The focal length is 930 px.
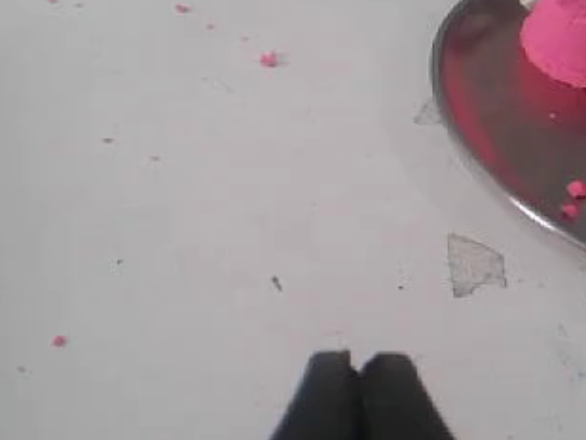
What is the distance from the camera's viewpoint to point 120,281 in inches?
12.68

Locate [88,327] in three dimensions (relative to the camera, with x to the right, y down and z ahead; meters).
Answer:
(-0.065, 0.034, 0.307)

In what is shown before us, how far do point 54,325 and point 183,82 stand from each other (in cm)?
14.5

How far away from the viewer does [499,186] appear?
0.36m

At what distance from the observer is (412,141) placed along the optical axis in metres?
0.39

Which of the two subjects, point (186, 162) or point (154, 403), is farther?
point (186, 162)

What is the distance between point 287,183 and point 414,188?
50 millimetres

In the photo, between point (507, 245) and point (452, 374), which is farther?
point (507, 245)

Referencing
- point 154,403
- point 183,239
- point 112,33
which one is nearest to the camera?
point 154,403

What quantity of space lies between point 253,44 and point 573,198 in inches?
6.64

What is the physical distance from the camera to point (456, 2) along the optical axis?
0.48 meters

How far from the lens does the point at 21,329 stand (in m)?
0.31

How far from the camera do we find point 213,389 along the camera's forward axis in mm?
290

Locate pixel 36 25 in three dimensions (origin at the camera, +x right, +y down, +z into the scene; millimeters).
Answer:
(-120, -92, 444)

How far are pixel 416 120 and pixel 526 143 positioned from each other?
48mm

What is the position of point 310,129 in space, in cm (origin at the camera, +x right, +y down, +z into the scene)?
(0.7, -3.8, 39.2)

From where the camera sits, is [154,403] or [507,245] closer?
[154,403]

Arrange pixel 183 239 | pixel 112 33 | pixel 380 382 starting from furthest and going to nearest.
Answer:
pixel 112 33
pixel 183 239
pixel 380 382

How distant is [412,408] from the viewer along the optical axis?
0.10 meters

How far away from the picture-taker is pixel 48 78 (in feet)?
1.35

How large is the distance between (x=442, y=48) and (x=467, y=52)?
0.042 feet

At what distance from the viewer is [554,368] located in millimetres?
300

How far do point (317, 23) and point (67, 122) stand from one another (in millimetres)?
138
